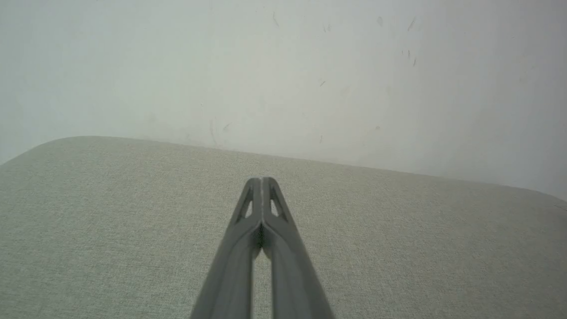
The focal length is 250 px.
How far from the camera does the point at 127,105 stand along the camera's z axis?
1.792 ft

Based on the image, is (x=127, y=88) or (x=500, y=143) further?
(x=500, y=143)

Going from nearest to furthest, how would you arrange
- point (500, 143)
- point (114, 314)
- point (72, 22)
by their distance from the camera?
point (114, 314), point (72, 22), point (500, 143)

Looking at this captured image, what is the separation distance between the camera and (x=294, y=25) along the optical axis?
0.47 metres

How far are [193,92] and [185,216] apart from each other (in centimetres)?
35.1

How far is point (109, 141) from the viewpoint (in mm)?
429

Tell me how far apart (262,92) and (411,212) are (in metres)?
0.37

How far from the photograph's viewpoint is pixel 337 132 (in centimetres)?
59.2

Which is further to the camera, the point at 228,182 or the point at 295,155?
the point at 295,155

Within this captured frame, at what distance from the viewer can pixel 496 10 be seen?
469 millimetres

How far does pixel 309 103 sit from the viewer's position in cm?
55.4

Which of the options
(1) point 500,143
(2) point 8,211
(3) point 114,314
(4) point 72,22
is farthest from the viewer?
(1) point 500,143

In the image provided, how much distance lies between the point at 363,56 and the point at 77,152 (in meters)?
0.56

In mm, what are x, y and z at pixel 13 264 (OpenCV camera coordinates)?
(-239, 94, 197)

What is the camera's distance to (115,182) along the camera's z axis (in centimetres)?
31.2

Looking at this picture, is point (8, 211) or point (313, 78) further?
point (313, 78)

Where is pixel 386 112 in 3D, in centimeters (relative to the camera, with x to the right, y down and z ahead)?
(23.6, -10.8, 57.2)

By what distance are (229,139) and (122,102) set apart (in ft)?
0.86

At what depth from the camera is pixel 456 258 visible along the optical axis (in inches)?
11.19

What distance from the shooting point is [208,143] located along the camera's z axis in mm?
600

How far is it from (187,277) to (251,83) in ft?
1.36

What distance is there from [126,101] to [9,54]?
0.900ft

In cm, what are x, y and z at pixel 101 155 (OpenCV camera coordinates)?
(-29.2, -0.6, 37.5)
